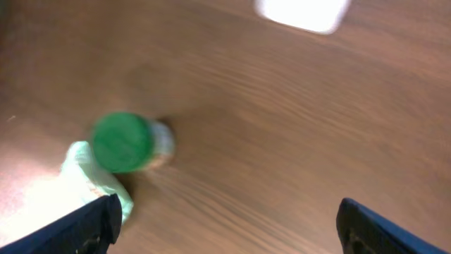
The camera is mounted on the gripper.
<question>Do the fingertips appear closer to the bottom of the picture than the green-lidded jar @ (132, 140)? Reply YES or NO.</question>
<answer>YES</answer>
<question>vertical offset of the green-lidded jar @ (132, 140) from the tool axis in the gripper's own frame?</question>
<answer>down 4.3 centimeters</answer>
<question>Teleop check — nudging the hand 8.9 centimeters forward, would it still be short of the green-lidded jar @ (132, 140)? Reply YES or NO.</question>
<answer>YES</answer>
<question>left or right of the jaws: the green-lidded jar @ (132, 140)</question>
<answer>left</answer>
